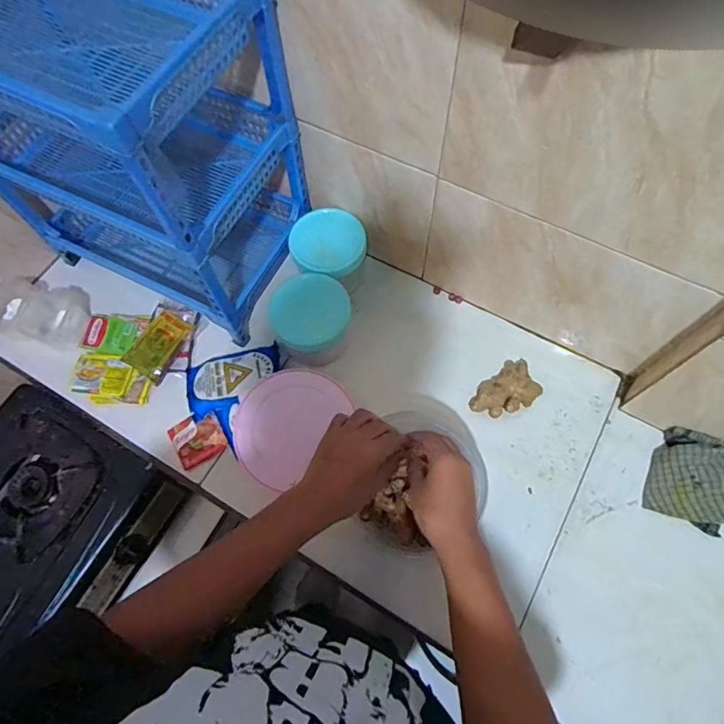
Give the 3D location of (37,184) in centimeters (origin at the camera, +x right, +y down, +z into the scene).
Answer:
(-52.2, -28.6, 77.6)

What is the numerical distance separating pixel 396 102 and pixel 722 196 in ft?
1.202

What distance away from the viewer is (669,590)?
2.207 ft

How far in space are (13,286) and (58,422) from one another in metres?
0.252

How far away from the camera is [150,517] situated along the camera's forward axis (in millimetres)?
839

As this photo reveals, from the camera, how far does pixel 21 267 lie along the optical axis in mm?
844

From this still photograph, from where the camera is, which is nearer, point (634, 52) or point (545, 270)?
point (634, 52)

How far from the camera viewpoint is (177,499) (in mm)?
852

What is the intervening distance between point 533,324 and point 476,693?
1.787 ft

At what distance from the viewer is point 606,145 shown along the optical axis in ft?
1.613

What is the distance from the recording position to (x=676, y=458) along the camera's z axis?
0.707 metres

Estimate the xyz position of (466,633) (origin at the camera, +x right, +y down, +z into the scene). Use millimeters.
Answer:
(103, 268, 475)

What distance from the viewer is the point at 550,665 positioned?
25.47 inches

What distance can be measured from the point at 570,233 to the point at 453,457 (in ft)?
1.052

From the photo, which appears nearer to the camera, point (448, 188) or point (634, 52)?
point (634, 52)

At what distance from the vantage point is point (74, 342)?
2.711ft

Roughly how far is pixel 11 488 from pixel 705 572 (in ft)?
3.637

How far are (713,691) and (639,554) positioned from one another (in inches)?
6.97

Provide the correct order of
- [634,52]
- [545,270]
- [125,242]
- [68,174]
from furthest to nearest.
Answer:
1. [125,242]
2. [68,174]
3. [545,270]
4. [634,52]

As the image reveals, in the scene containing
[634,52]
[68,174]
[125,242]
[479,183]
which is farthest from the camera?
[125,242]

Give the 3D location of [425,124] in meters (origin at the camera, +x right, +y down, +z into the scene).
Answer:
(0.079, -0.292, 0.593)

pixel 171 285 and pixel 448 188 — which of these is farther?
pixel 171 285

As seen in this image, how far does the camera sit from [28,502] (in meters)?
0.830
